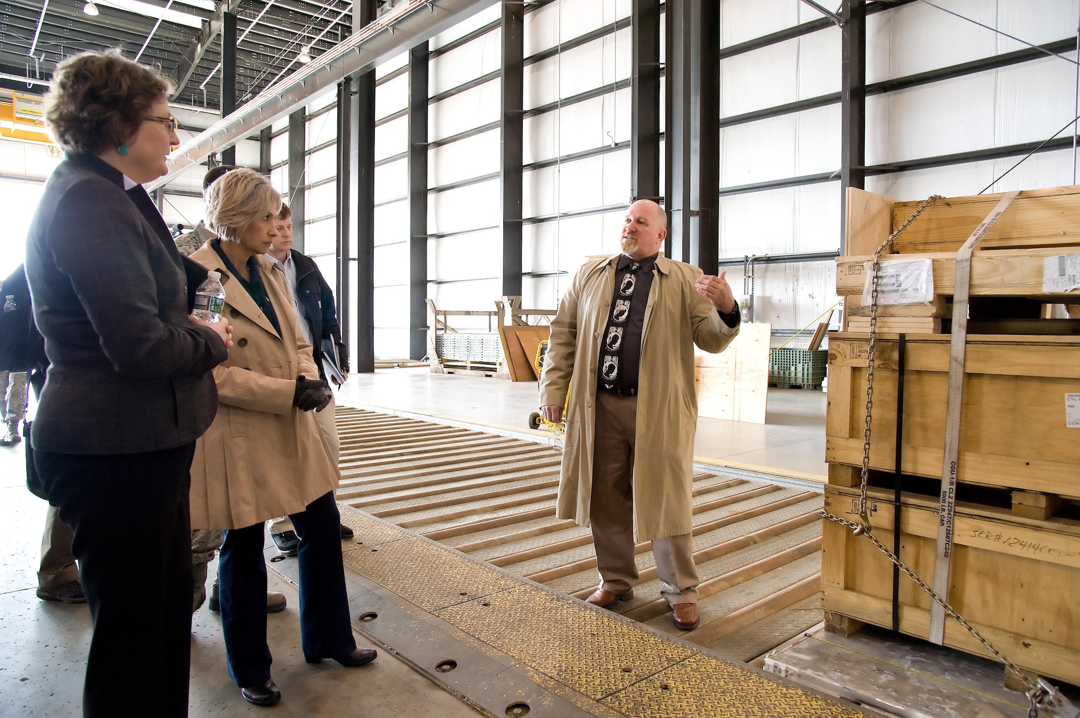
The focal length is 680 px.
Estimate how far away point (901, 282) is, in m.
2.54
